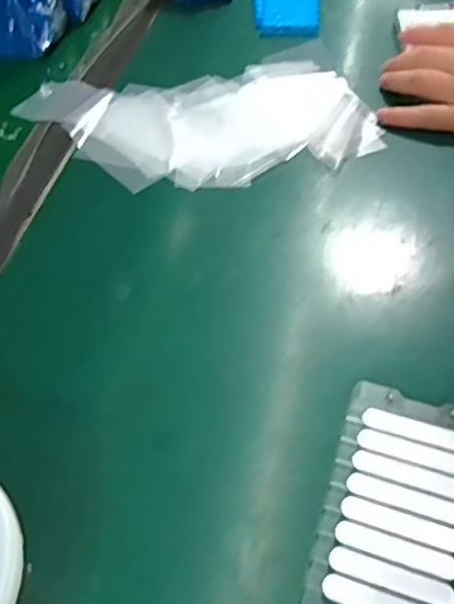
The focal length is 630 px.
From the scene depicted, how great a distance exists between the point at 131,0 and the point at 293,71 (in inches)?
8.64

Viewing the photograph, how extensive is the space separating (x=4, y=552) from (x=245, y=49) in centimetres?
47.4

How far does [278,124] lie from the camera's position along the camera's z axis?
48.4cm

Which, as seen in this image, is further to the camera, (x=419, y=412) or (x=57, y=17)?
(x=57, y=17)

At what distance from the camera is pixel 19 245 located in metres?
0.42

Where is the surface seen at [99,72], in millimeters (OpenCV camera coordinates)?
(-113, -203, 546)

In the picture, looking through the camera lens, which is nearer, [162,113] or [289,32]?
[162,113]

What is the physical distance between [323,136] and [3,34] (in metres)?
0.32

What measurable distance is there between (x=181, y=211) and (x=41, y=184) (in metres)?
0.11

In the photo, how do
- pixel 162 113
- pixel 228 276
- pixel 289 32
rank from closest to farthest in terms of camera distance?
pixel 228 276, pixel 162 113, pixel 289 32

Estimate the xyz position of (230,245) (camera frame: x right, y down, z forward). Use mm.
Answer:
(2, -37, 411)

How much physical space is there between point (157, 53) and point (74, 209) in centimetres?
21.3

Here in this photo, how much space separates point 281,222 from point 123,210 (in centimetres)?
11.0

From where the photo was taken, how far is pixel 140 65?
1.816 feet

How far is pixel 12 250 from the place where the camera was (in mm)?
418

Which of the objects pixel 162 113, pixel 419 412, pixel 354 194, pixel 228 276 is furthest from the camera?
pixel 162 113

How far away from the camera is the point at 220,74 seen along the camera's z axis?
542 mm

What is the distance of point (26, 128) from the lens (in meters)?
0.51

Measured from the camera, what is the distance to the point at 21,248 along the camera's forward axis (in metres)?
0.42

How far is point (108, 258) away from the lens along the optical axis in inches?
15.93

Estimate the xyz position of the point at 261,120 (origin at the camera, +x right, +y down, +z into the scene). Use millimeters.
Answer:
(27, -142, 490)

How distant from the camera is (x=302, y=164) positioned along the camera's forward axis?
46.2 centimetres

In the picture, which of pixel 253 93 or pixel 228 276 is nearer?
pixel 228 276
